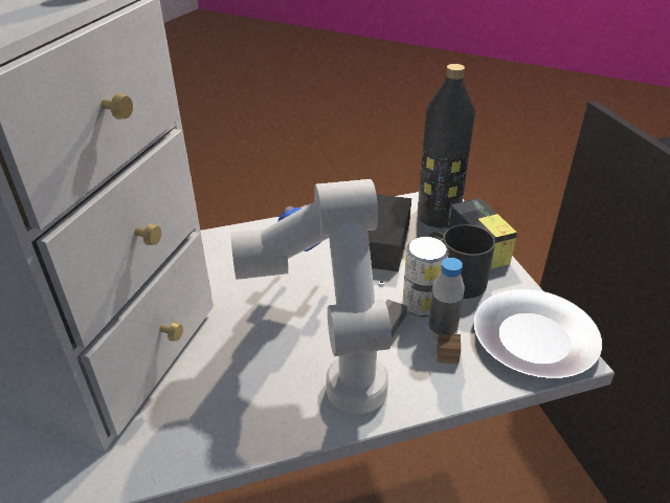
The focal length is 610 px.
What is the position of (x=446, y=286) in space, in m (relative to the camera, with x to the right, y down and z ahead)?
(0.165, 0.052, 0.899)

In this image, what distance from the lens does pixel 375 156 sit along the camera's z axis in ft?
9.673

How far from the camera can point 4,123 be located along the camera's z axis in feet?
1.762

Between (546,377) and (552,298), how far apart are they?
6.44 inches

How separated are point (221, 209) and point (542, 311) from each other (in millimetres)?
1817

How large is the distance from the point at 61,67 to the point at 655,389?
126.4cm

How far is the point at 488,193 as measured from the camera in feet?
8.787

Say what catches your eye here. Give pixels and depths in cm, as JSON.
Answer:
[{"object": "can", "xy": [422, 274], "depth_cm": 94.8}, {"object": "plate", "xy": [537, 333], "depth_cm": 96.9}, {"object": "bottle", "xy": [445, 149], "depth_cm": 110.2}]

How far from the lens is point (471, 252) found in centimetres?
108.1

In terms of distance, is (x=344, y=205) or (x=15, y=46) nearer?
(x=15, y=46)

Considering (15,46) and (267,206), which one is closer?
(15,46)

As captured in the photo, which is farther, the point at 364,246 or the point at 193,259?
the point at 193,259

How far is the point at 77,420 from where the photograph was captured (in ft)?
2.565

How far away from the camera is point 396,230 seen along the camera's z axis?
1102 millimetres

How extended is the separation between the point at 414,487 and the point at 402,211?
80.4 centimetres

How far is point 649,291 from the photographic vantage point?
1248mm

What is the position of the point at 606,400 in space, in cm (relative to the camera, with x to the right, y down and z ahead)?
(65.2, 35.8, 145.4)

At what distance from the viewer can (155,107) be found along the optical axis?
746 mm
